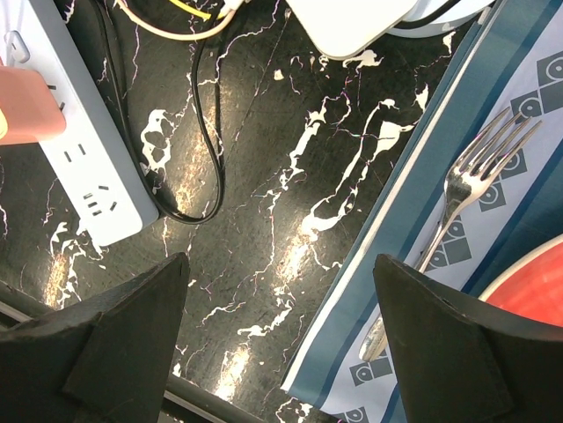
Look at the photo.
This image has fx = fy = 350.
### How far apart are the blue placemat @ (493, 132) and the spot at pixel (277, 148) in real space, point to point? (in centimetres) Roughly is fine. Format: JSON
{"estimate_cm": 13}

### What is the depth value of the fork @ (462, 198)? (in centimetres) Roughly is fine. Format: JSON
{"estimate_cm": 22}

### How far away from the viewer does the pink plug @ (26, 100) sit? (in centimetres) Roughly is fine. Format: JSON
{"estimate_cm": 20}

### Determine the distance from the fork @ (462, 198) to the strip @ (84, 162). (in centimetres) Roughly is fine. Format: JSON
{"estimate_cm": 25}

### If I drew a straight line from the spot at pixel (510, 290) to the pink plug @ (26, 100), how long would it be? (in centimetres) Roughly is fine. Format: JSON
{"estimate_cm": 31}

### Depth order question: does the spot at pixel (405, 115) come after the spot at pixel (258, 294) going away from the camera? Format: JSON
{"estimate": false}

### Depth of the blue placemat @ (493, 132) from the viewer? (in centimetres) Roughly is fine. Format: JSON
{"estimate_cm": 20}

